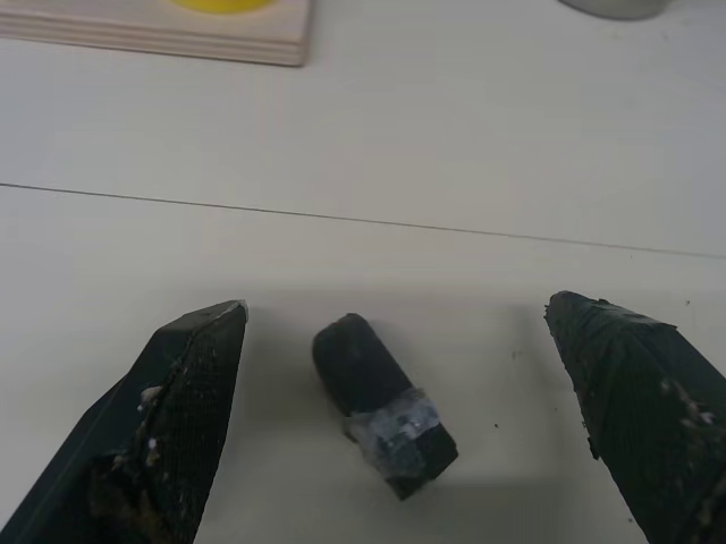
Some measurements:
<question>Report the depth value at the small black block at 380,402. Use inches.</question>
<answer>3.5 in</answer>
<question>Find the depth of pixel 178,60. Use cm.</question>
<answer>16.5 cm</answer>
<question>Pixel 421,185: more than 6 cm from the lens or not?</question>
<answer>yes</answer>
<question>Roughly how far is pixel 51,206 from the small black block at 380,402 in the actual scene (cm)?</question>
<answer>10.9 cm</answer>
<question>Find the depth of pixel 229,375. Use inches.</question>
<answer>3.6 in</answer>
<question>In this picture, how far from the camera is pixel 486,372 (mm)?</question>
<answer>110 mm</answer>
